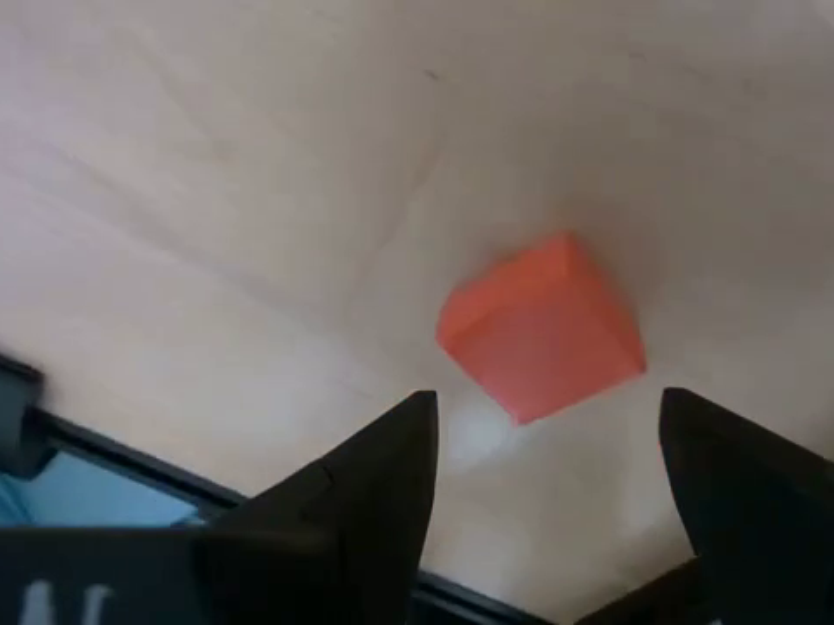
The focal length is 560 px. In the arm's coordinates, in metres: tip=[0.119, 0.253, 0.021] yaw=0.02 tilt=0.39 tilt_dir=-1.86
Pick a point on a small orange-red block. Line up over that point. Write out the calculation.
Small orange-red block: pixel (541, 327)
Where the gripper would land: (546, 389)
Offset right in the image: about -0.002 m
Offset up in the image: about 0.015 m
Image right, in the arm's axes = (cos(yaw), sin(yaw)) = (cos(0.02), sin(0.02)) = (1.000, 0.020)
Image up, in the arm's axes = (-sin(yaw), cos(yaw)) = (-0.020, 1.000)
Move = offset right * image right + offset up * image up = -0.002 * (1.000, 0.020) + 0.015 * (-0.020, 1.000) = (-0.002, 0.015) m
Goal = tip + move = (0.119, 0.253) + (-0.002, 0.015) = (0.117, 0.268) m
Distance to move = sqrt((-0.002)^2 + 0.015^2) = 0.015 m
Lined up to begin with (within 0.02 m)? 0.015 < 0.02, so yes
